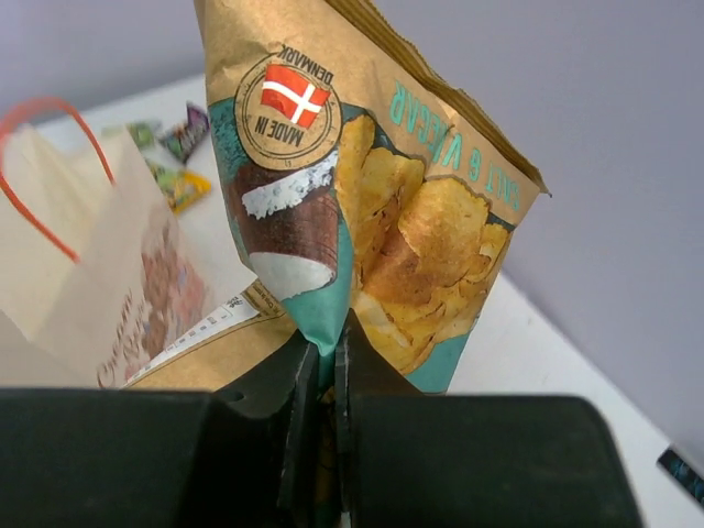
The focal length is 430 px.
What's the depth to the point at <470, 251> (millimetres)?

Depth: 166 mm.

How far away does the point at <608, 72> sit from the point where this was shot (millimetres)?

Roughly 393 mm from the viewpoint.

How far away does the point at <573, 51> sit from the point where this was shot (millimetres)?

411 mm, roughly.

Estimate depth: the point at <18, 68>. Report lengths in millimetres.

736 mm or so.

What is the depth value of the point at <370, 252> (millimetres)?

I'd estimate 143 mm.

